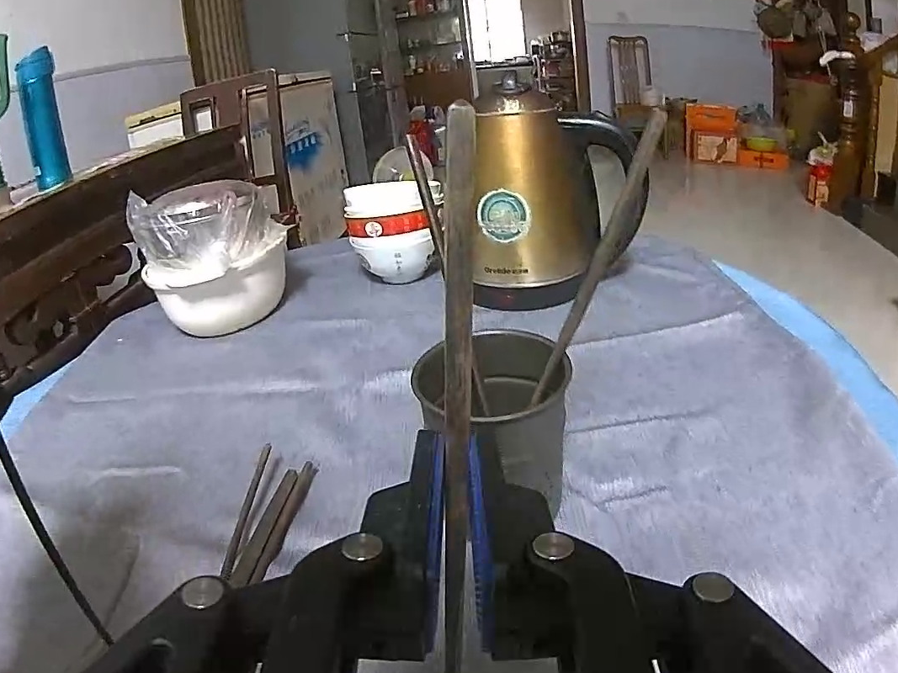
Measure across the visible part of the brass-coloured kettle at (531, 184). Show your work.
Real size ≈ 21.2 cm
Edge pixels: (482, 305), (559, 115)
Size in pixels = √((559 - 482)² + (305 - 115)²) = 205 px
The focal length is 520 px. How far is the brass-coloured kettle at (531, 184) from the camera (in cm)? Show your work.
Distance = focal length · real size / size in pixels = 520 · 21.2 / 205 = 53.8 cm
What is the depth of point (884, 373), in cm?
118.9
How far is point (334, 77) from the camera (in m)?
2.744
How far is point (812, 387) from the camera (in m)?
0.336
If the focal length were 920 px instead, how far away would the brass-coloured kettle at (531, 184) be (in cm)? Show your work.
Distance = focal length · real size / size in pixels = 920 · 21.2 / 205 = 95.1 cm
